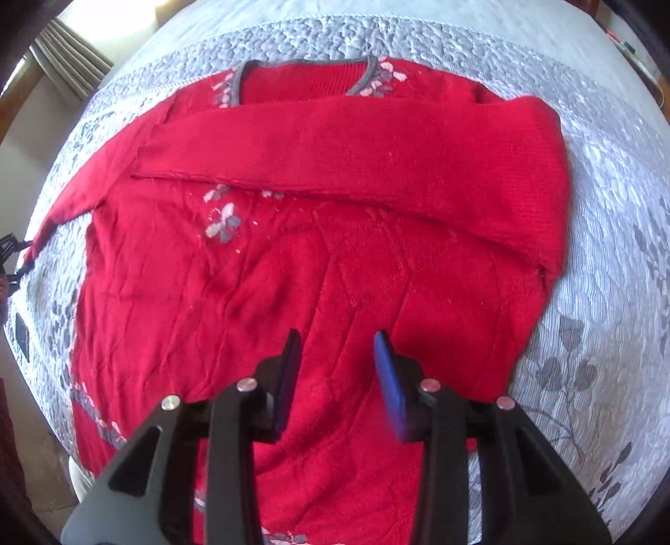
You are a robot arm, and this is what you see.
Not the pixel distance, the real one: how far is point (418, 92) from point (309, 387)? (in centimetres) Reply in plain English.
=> The 3D distance between point (418, 92) and point (309, 387) comes to 24.7 centimetres.
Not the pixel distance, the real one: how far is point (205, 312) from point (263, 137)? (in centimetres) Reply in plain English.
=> The 3D distance between point (205, 312) and point (263, 137) comes to 14.2 centimetres.
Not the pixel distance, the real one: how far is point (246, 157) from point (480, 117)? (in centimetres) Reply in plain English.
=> The 3D distance between point (246, 157) and point (480, 117) comes to 18.7 centimetres.
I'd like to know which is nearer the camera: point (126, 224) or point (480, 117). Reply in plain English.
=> Out of point (126, 224) and point (480, 117), closest to the camera is point (480, 117).
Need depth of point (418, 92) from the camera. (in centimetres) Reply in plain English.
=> Point (418, 92) has a depth from the camera of 17.7 centimetres.
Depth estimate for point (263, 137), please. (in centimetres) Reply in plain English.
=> Point (263, 137) has a depth from the camera of 18.1 centimetres.
